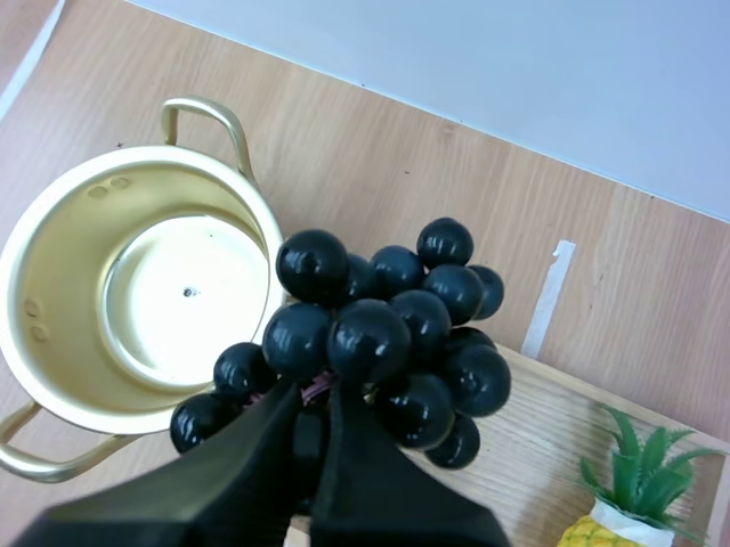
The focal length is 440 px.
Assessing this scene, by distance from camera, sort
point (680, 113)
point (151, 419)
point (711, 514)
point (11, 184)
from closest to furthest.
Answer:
point (151, 419)
point (711, 514)
point (680, 113)
point (11, 184)

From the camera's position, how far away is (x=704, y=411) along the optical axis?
29.6 cm

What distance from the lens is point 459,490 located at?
0.284 metres

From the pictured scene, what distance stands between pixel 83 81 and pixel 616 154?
1.385 ft

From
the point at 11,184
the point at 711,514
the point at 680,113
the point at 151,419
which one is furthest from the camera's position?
the point at 11,184

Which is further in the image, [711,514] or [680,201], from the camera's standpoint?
[680,201]

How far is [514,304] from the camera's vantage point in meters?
0.315

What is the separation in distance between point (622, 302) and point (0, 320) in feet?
1.295

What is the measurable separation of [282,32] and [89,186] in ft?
0.649

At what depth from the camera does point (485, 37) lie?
0.319 m

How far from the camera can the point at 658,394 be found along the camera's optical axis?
29.9 cm

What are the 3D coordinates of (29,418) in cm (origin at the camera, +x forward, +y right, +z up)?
(23.8, -18.4, -7.7)

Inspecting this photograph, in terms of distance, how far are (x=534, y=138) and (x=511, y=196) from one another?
0.156ft

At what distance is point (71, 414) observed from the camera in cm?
23.6

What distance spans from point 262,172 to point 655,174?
292 mm

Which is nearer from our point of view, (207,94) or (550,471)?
(550,471)

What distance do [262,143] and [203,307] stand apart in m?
0.134

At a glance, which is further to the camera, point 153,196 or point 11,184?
point 11,184

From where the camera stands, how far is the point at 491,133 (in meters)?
0.340

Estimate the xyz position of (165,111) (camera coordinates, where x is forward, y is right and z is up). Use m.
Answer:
(0.255, -0.117, 0.097)

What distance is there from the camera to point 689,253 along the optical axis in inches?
12.53

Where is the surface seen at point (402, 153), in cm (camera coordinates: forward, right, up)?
(34.0, 2.6, 9.6)

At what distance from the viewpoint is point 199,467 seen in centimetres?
6.6
